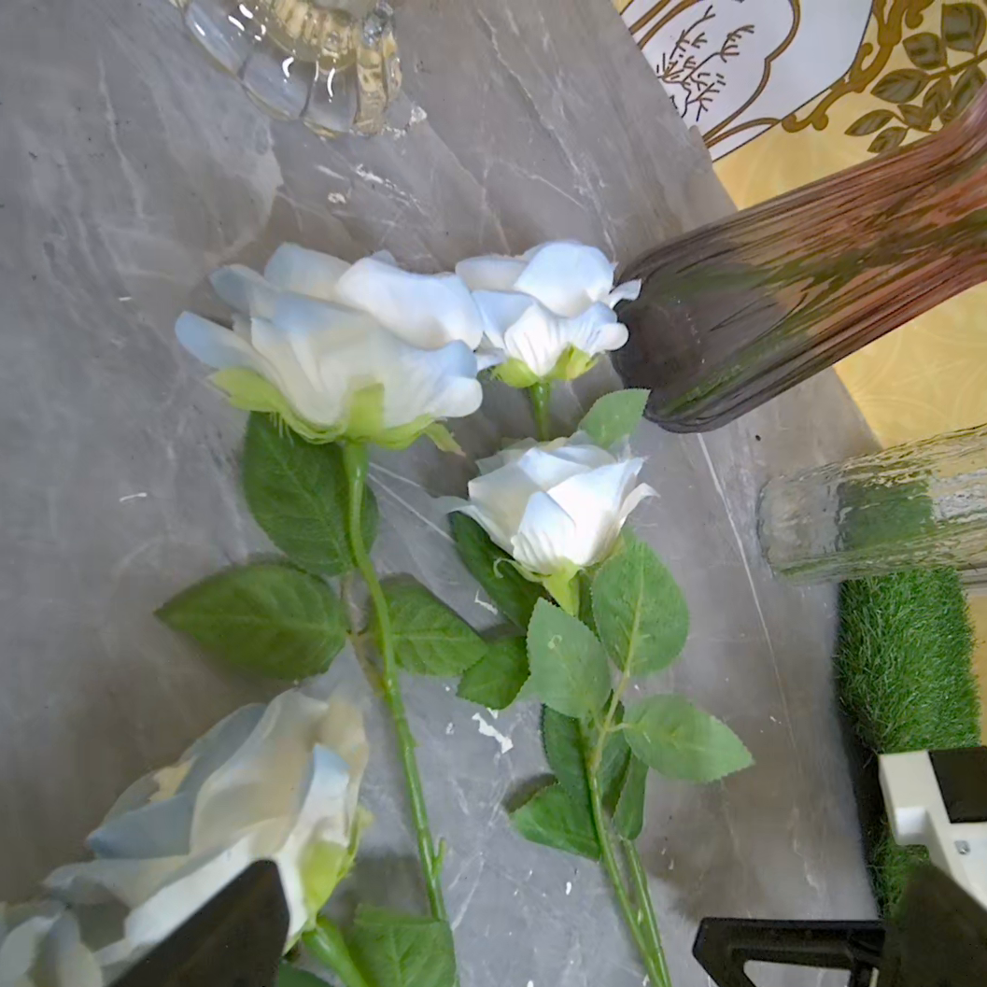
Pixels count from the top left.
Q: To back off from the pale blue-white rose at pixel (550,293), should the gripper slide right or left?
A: Right
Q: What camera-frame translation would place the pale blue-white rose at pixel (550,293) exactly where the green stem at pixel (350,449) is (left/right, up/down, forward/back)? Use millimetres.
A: 66 millimeters left, 58 millimeters down, 24 millimeters back
